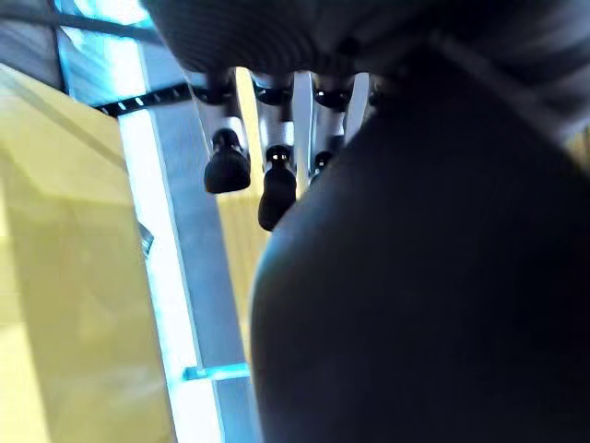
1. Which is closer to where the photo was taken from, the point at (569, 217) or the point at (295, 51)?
Looks like the point at (569, 217).
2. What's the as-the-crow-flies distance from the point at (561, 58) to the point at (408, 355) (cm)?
Just about 5.7cm.
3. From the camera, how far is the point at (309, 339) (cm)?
Maybe 5.9cm.
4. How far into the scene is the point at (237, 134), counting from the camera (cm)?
Roughly 11.6cm.
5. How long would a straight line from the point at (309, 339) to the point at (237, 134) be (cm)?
Approximately 8.9cm.
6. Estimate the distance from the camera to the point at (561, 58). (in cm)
The camera is 4.8cm from the point at (561, 58).
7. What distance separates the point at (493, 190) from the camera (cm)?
It's 4.6cm away.
